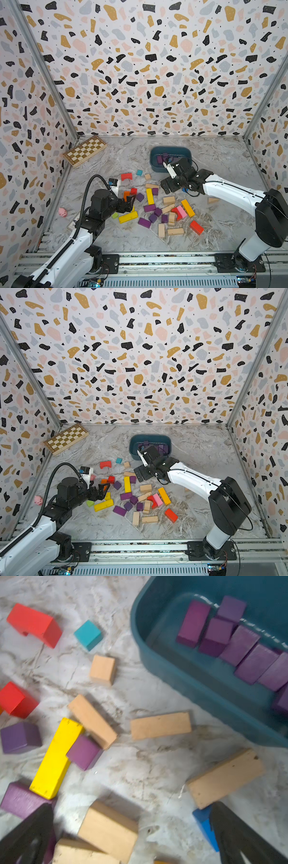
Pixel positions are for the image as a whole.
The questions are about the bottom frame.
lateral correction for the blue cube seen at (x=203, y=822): Right
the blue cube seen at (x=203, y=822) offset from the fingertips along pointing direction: 4.3cm
